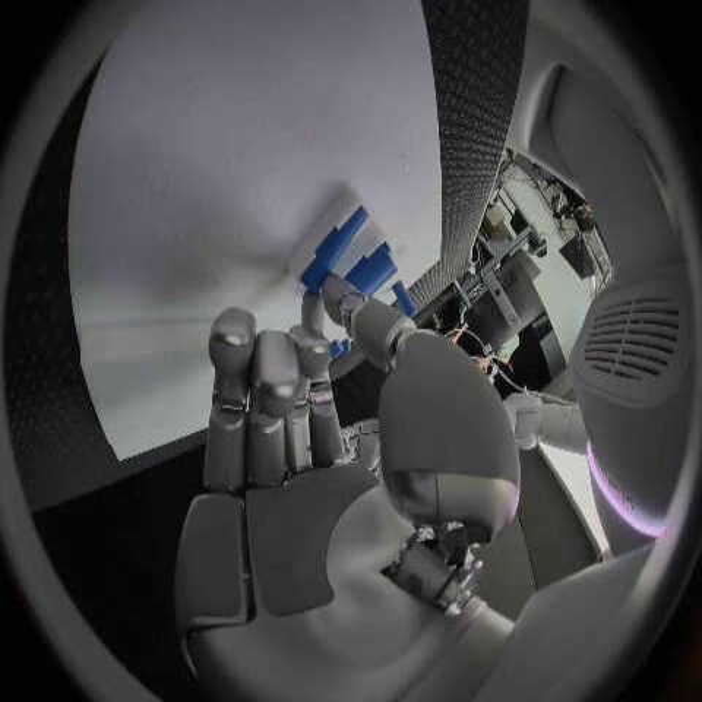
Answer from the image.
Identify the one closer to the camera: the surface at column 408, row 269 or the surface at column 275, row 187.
The surface at column 275, row 187
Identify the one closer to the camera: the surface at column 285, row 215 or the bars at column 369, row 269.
The surface at column 285, row 215
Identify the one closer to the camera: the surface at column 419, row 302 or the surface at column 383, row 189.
The surface at column 383, row 189
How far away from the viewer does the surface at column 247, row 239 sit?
8.6 centimetres
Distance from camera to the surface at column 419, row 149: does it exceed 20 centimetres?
No
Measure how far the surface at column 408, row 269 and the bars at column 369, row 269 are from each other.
15.0 centimetres
